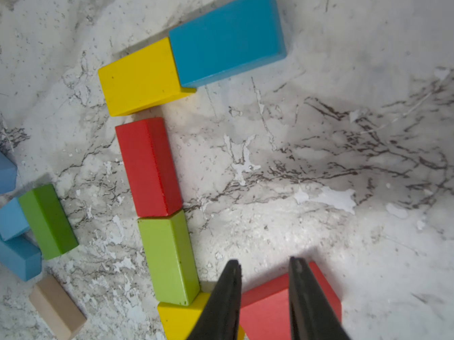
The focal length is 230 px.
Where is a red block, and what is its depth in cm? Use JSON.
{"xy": [142, 136], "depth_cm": 14.3}
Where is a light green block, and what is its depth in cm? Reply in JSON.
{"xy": [164, 232], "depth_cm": 15.2}
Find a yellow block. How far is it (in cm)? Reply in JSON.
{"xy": [140, 80], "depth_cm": 13.7}
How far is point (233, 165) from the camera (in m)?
0.14
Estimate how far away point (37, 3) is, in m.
0.18
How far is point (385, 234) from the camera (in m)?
0.12
